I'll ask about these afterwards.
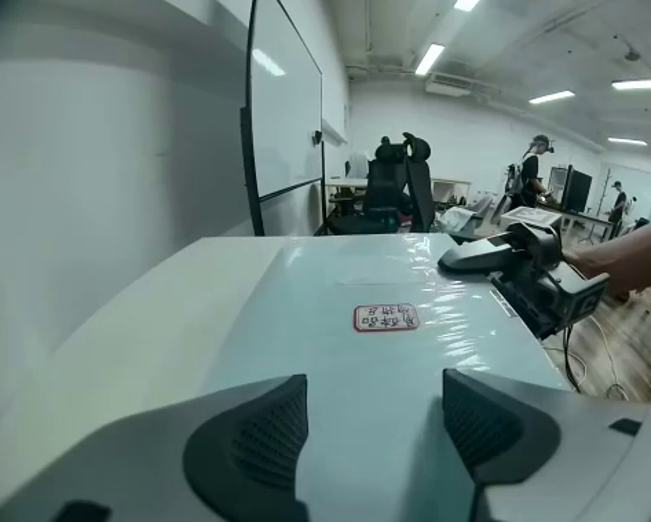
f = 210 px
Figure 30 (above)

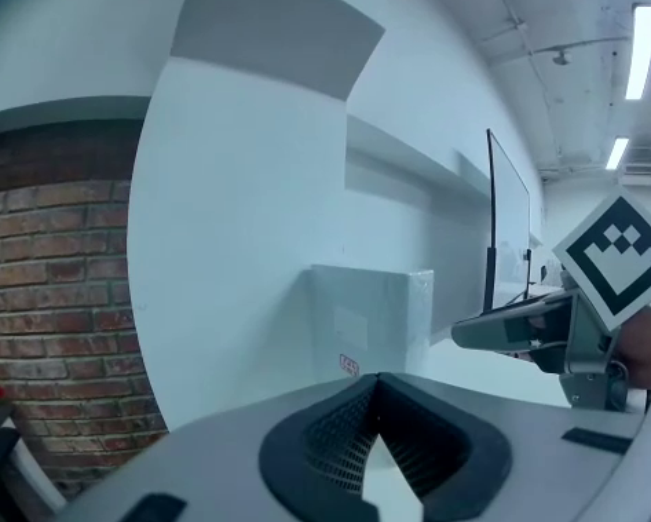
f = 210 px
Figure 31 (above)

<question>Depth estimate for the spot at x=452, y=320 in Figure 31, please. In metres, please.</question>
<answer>1.114m</answer>
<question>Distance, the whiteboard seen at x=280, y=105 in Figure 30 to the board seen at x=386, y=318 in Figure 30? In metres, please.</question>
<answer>1.077m</answer>
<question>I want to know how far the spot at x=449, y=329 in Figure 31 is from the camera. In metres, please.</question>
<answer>1.105m</answer>
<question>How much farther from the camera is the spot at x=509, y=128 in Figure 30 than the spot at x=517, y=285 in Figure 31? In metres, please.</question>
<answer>2.269m</answer>
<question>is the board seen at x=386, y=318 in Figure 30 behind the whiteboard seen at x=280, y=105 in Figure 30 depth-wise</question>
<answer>nope</answer>
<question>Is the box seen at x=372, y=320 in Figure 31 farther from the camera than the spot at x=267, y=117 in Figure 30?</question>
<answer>nope</answer>
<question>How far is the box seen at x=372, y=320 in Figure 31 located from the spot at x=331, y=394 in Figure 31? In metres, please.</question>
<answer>0.199m</answer>
